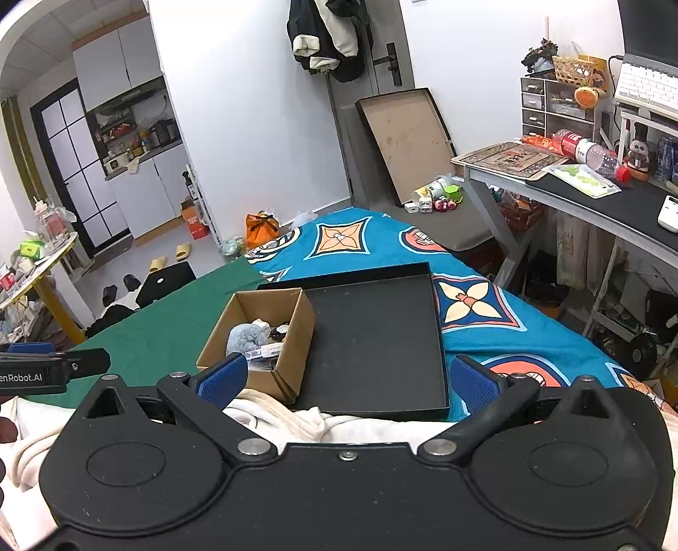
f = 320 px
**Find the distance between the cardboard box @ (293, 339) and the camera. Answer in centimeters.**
50.7

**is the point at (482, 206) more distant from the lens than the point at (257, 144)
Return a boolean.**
False

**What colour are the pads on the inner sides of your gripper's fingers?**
The pads are blue.

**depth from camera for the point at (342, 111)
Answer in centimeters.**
98.7

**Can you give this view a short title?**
Robot gripper over a cluttered bedroom

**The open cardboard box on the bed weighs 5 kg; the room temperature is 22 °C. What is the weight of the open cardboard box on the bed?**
5 kg

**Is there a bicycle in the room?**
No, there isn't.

